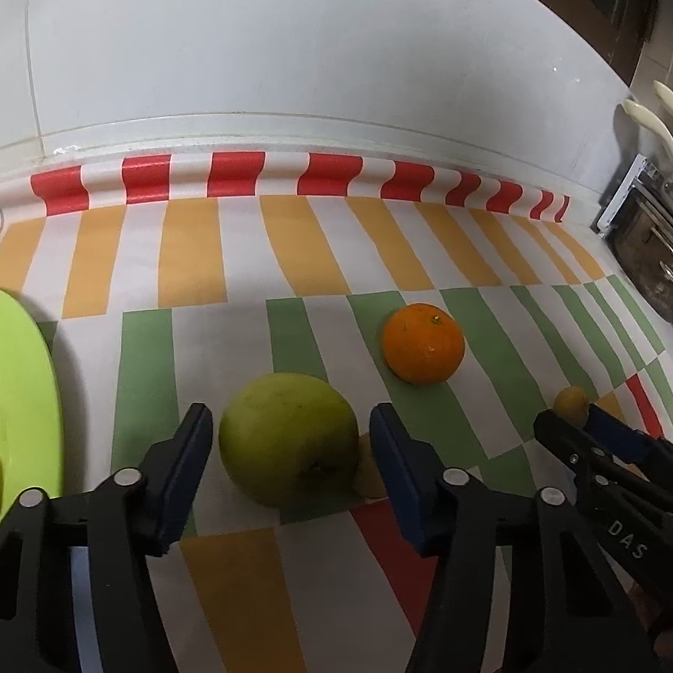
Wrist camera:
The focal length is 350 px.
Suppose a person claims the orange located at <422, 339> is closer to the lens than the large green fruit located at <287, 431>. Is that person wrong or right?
wrong
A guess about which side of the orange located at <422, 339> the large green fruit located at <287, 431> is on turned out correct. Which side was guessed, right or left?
left
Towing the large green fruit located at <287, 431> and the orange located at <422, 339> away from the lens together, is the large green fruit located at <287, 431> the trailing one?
yes
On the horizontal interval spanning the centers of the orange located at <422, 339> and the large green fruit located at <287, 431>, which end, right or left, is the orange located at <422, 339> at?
right
